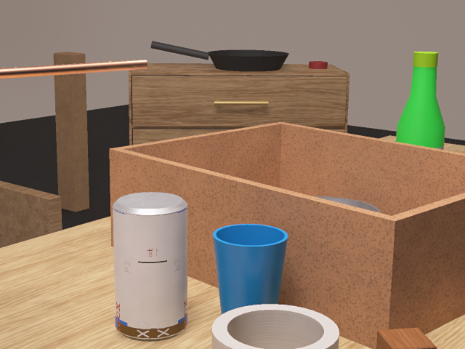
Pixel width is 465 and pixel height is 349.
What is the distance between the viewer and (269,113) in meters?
2.28

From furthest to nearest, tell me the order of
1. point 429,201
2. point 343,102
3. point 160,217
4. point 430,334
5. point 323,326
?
point 343,102 → point 429,201 → point 430,334 → point 160,217 → point 323,326

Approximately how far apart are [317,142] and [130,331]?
47.1 centimetres

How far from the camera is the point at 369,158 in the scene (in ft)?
3.41

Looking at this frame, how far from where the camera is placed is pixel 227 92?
2.25 metres

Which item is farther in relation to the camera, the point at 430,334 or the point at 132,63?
the point at 430,334

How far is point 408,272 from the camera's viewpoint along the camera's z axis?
701mm

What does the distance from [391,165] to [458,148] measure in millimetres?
640

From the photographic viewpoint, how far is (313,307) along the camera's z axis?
753mm

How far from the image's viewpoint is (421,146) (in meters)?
0.99

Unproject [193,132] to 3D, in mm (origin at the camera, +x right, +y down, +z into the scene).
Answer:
(-109, -117, 2273)

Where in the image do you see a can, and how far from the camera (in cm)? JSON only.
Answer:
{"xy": [150, 265], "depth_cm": 69.8}

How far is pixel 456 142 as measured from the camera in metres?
5.40

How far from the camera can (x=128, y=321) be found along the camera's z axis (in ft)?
2.35

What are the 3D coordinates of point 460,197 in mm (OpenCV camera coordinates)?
(212, 21, 752)

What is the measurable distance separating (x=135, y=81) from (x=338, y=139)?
124.6cm

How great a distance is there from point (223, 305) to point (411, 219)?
0.600 feet

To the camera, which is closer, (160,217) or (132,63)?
(132,63)
